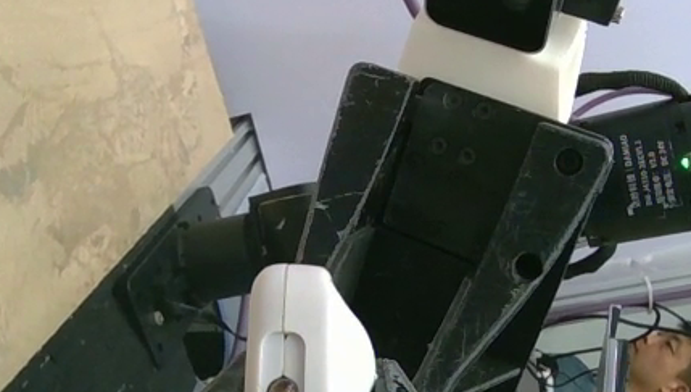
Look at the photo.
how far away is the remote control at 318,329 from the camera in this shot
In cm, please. It's about 13 centimetres away.
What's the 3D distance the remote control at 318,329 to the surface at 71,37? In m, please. Roughly 0.40 metres in a straight line.
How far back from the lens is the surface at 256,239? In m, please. Looks like 0.50 metres.
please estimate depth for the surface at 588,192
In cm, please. 20 centimetres, roughly.
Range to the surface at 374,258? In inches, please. Somewhere near 9 inches.
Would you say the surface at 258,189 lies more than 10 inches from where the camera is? Yes
